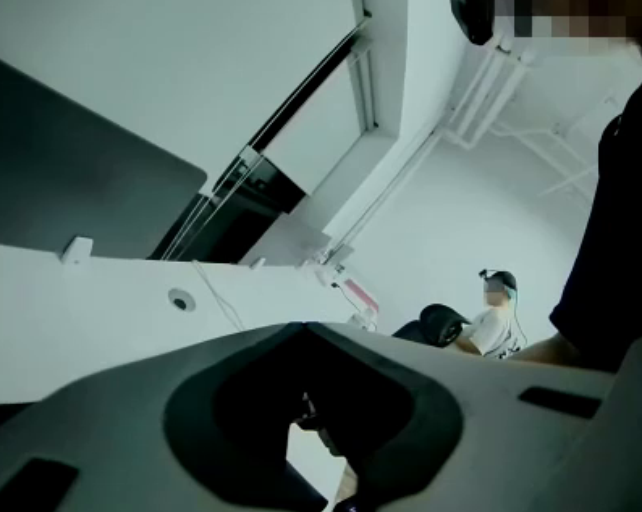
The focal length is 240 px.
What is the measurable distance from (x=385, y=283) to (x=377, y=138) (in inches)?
59.15

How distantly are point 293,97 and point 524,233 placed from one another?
2664mm

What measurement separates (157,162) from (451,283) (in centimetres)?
253.2

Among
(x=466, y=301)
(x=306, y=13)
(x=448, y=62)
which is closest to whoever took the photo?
(x=306, y=13)

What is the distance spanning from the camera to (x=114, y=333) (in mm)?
328

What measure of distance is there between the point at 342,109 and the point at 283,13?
22.22 inches

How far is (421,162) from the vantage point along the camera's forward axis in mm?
2239

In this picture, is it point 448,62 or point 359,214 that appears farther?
point 359,214

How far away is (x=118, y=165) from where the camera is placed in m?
0.267

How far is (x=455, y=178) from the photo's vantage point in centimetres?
221.8

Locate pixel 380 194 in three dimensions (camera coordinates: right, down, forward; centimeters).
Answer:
(55.2, -54.8, 215.0)

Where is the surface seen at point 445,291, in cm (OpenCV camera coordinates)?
(120.5, 37.4, 230.1)

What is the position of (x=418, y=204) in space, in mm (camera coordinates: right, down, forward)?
(959, -483, 2289)

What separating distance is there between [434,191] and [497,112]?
932mm

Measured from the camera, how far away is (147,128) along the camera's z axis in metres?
0.372

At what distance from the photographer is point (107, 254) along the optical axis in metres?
0.362

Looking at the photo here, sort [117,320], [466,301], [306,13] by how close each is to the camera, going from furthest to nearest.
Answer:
1. [466,301]
2. [306,13]
3. [117,320]

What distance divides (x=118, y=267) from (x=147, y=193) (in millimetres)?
171

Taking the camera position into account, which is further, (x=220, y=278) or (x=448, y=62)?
(x=448, y=62)

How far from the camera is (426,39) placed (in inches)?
26.28

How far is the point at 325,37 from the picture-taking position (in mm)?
524

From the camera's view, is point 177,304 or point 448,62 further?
point 448,62

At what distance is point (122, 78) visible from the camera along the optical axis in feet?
0.849
